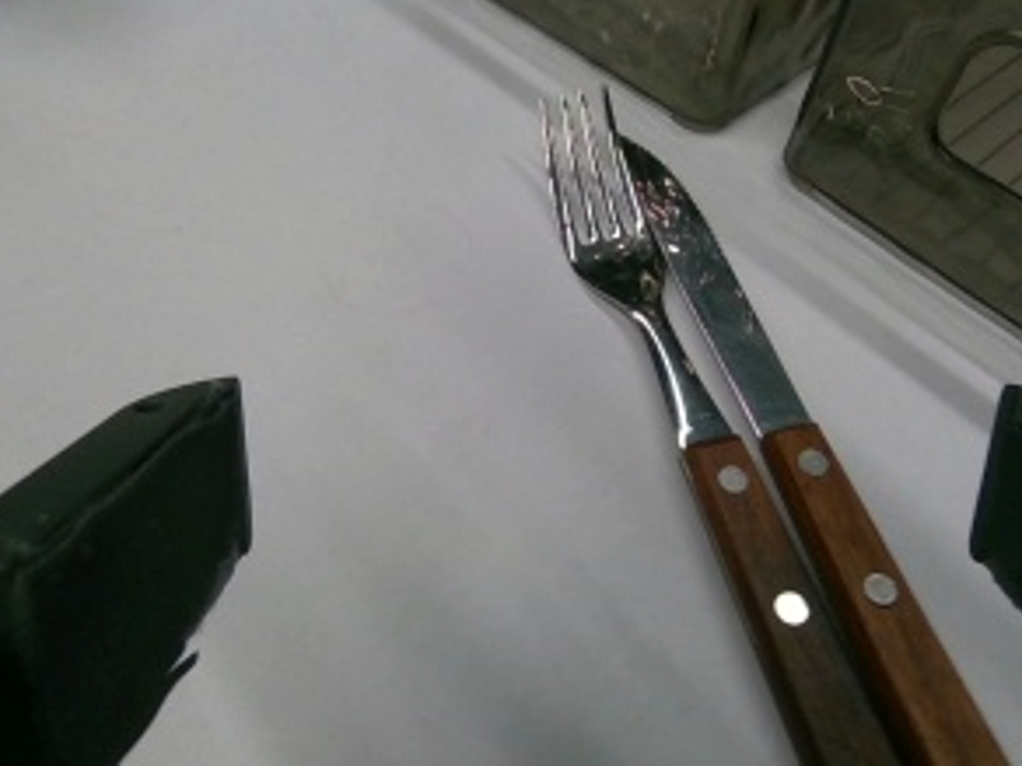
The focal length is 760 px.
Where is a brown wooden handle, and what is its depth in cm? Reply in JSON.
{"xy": [932, 715], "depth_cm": 12.5}
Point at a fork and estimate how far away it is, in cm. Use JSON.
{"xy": [834, 722], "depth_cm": 12.5}
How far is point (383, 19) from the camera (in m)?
0.26
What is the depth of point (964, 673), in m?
0.14
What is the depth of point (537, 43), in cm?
25.2
